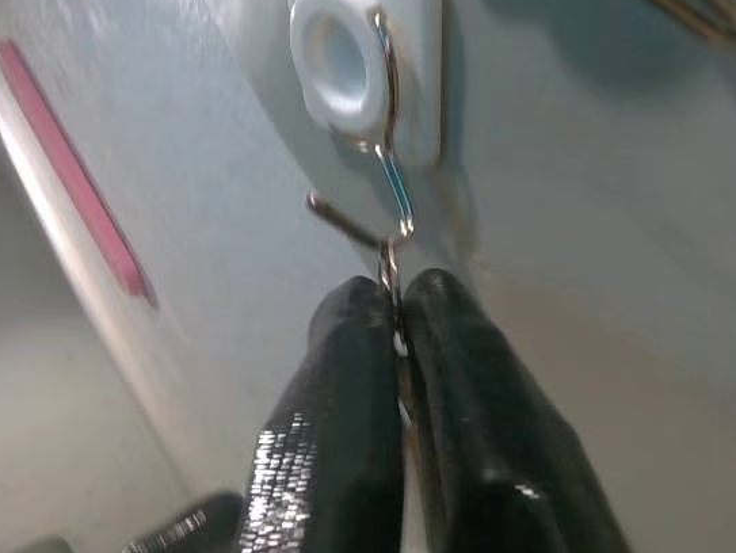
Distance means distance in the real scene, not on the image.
How far are the spot at (328, 136) and the spot at (691, 147) from each other? A rough figure will do. Say it as you would aloud. -> Three inches
quick check: the spot at (691, 147) or the spot at (422, 227) closer to cam? -> The spot at (691, 147)
Between the spot at (499, 237) and the spot at (492, 353), what's closest to the camera? -> The spot at (492, 353)
